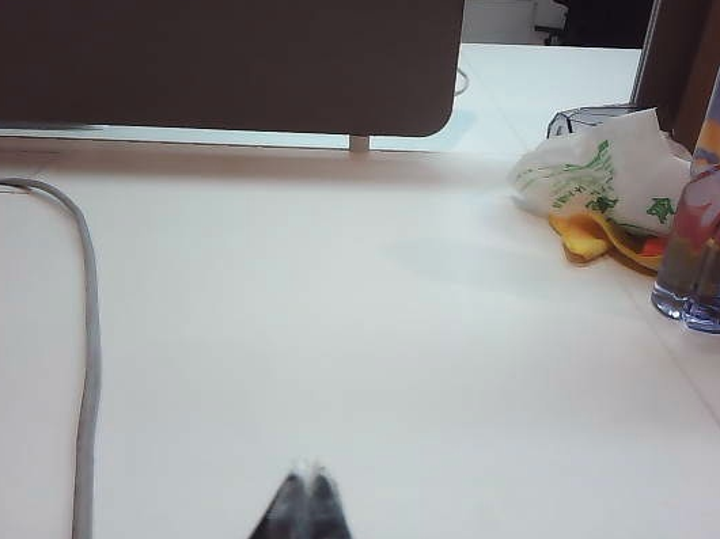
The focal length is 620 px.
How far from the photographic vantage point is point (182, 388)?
1.132ft

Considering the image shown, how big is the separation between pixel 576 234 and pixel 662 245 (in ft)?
0.216

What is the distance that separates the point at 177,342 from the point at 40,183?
0.930ft

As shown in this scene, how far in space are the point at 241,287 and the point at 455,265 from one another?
6.36 inches

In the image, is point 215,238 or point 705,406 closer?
point 705,406

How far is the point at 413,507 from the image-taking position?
0.927 ft

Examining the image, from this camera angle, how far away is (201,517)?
27.5 centimetres

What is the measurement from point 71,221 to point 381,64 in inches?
12.84

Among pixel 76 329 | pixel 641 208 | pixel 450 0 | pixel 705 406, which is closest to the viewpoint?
pixel 705 406

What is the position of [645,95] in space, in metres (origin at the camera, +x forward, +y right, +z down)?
(0.637, 0.296, -0.180)

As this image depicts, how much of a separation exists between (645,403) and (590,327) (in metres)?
0.071

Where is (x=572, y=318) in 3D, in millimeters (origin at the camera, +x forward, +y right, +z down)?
(416, 142, 33)

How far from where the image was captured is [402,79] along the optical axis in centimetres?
62.4

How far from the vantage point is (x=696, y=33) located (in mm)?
591

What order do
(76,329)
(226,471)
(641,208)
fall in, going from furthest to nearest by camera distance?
1. (641,208)
2. (76,329)
3. (226,471)

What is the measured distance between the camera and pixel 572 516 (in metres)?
0.281

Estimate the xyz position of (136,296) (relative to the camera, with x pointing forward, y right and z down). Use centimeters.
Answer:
(42.3, -15.2, 1.8)

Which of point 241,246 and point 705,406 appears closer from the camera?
point 705,406

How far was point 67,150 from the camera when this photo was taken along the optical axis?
0.662 metres

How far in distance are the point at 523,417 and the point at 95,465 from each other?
216 mm

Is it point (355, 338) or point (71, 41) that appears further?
point (71, 41)

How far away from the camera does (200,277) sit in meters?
0.447

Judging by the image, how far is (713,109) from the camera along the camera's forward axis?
0.365 metres
